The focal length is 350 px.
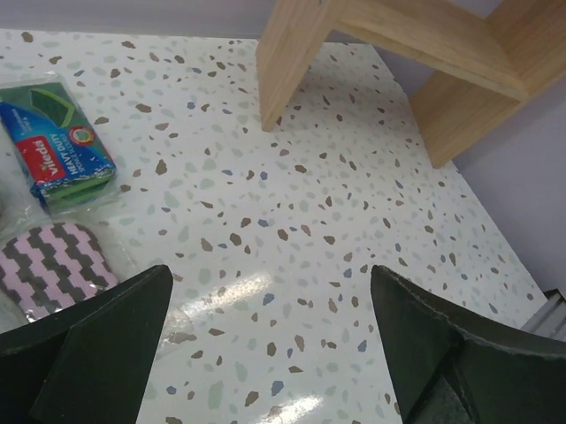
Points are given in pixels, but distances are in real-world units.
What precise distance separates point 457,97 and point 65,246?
707mm

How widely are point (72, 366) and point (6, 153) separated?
422 mm

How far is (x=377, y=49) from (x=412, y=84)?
0.137m

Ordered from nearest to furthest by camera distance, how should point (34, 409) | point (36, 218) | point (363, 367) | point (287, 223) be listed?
point (34, 409), point (36, 218), point (363, 367), point (287, 223)

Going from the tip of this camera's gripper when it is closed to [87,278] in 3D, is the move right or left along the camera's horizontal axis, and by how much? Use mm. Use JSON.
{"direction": "left", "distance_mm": 183}

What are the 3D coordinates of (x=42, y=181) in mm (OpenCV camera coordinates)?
(-238, -32, 330)

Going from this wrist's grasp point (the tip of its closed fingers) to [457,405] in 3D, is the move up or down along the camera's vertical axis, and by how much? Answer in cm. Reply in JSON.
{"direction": "down", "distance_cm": 1.8}

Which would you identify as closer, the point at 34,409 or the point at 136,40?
the point at 34,409

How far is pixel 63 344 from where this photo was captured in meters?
0.075

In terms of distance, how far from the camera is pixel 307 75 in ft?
2.263

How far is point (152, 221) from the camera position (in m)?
0.421

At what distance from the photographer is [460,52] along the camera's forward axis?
0.517m

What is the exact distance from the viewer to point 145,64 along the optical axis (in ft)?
1.734

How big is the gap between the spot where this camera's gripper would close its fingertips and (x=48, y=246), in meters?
0.278

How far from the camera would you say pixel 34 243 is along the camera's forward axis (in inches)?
12.57

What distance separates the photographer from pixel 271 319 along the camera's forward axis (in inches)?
16.80

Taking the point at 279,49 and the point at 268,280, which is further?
the point at 279,49

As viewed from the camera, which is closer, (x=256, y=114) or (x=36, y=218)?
(x=36, y=218)

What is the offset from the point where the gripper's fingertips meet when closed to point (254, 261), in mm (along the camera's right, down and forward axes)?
(-37, 37, 305)

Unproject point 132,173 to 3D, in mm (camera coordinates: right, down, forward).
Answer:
(-200, -53, 438)

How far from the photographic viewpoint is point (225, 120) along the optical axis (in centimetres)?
54.4

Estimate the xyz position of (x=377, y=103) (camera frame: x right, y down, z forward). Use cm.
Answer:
(19.3, -24.3, 75.1)

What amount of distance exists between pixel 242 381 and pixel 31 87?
1.287ft

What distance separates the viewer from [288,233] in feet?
1.631

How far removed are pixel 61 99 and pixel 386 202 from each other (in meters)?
0.497

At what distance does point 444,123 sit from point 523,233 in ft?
0.943

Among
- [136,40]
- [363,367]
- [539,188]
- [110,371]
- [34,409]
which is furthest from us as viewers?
[539,188]
